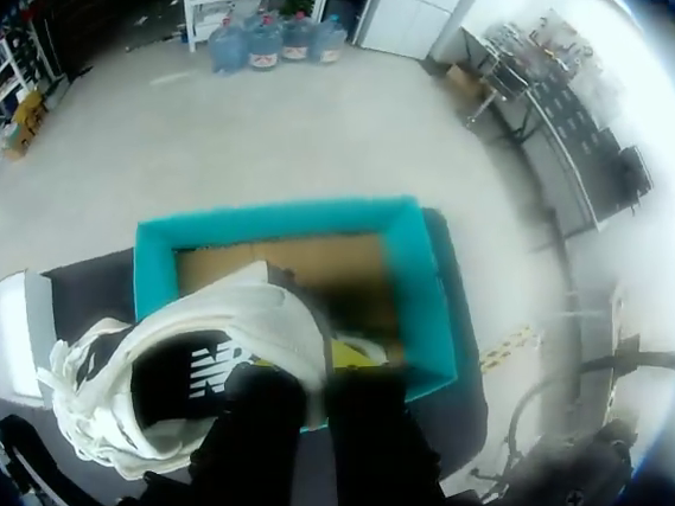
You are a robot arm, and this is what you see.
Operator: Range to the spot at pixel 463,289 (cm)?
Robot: Looks like 52.2 centimetres.
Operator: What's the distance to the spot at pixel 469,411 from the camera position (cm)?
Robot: Estimated at 45.1 centimetres.
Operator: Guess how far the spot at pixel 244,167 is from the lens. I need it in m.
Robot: About 1.321 metres.
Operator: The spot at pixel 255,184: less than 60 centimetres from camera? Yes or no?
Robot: No.
